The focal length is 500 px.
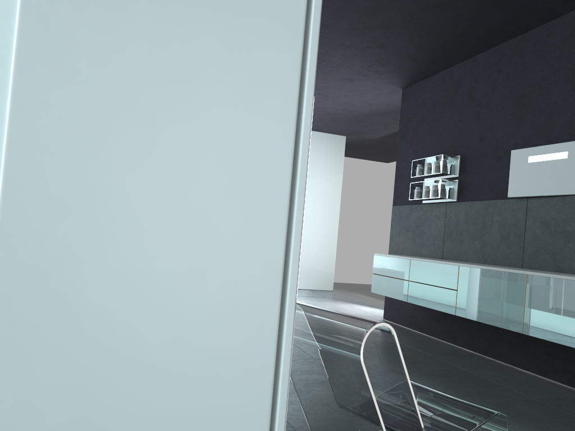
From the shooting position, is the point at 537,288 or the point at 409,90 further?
the point at 409,90

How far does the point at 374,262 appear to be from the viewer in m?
7.06

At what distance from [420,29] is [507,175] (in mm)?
2000

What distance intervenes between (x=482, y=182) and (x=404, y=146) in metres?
2.00

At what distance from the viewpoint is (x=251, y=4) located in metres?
0.70

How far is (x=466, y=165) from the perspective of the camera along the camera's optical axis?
6.50 m

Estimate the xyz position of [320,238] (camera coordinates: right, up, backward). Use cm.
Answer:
(80, -30, -1191)

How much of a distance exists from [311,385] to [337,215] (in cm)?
967

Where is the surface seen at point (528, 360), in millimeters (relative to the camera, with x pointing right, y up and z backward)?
(2554, -1416, -5272)

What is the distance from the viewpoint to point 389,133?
11498mm

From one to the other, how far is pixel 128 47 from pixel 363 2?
5278 millimetres

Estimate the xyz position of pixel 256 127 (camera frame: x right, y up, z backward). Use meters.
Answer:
(-0.04, 0.14, -0.71)

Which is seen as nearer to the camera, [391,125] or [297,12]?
[297,12]

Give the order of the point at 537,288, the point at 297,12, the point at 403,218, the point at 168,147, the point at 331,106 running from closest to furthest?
1. the point at 168,147
2. the point at 297,12
3. the point at 537,288
4. the point at 403,218
5. the point at 331,106

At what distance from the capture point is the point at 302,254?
1176 centimetres

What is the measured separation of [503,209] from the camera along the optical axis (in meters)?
5.79

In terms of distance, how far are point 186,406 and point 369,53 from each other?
6.72 m

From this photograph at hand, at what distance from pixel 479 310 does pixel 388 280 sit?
1772 mm

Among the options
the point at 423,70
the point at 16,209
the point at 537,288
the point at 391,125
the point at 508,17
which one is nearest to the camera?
the point at 16,209

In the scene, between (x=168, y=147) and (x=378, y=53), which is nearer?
(x=168, y=147)

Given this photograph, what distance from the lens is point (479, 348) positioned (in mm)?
5973

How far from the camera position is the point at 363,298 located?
36.4 feet

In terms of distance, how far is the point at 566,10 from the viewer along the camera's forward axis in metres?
5.14
